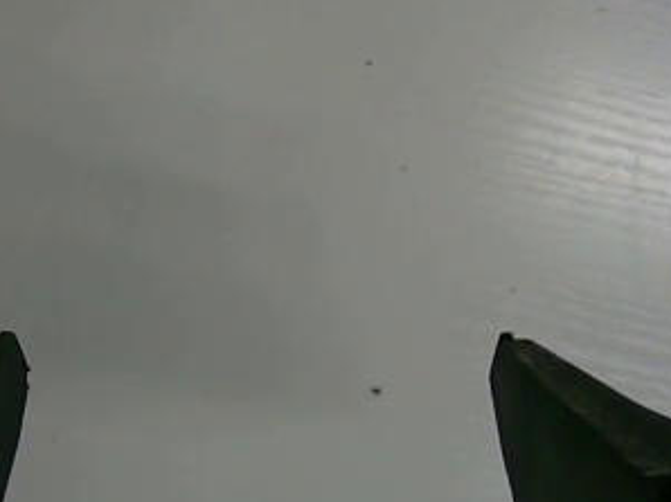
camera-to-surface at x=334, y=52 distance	26.0 centimetres.
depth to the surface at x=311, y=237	26.9 centimetres.
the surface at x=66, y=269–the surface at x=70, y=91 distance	5.5 centimetres.
